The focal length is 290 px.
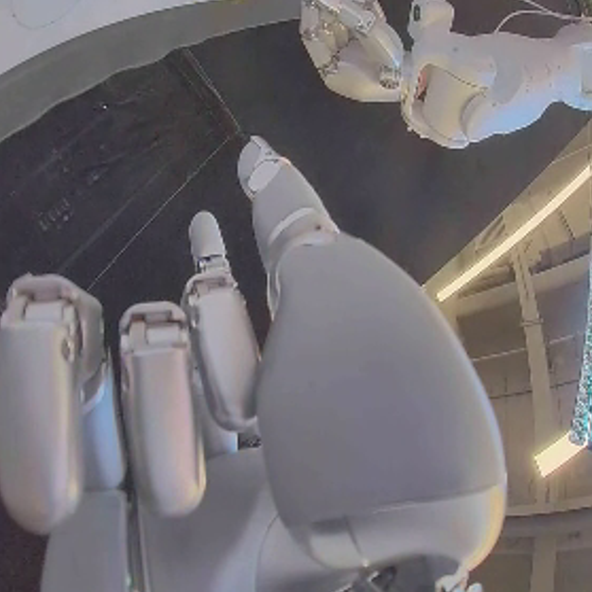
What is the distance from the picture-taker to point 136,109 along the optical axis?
2.199 ft

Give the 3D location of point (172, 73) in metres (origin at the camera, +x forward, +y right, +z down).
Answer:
(0.746, -0.389, -0.564)

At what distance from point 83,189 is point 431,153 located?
1.25 meters

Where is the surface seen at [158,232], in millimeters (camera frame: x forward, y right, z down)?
(756, -396, -144)

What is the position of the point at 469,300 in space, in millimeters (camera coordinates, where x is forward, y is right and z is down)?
(2771, 1875, 55)

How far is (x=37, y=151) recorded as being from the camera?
0.48 metres

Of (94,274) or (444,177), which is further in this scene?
(444,177)

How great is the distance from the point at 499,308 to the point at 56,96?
3.36m

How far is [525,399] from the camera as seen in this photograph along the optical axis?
2244 mm

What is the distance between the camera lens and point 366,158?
42.82 inches

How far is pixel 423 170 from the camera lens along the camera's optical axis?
3.642 ft

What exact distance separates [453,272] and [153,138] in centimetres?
262.7

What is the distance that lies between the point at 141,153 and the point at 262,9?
0.48 m

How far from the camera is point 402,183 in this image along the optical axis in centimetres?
113.9

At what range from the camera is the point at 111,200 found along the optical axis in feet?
2.14

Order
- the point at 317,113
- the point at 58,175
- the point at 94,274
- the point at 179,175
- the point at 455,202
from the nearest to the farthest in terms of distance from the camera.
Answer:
the point at 58,175 → the point at 94,274 → the point at 179,175 → the point at 317,113 → the point at 455,202

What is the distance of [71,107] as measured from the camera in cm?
52.8

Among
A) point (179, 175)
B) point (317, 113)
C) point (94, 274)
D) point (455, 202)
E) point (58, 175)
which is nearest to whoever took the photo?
point (58, 175)

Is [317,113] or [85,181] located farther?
[317,113]

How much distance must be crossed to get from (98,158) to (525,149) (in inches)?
66.86

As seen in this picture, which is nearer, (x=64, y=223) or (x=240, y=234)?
(x=64, y=223)

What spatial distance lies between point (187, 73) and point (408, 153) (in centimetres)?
88.3

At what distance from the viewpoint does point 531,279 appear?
2.30 meters
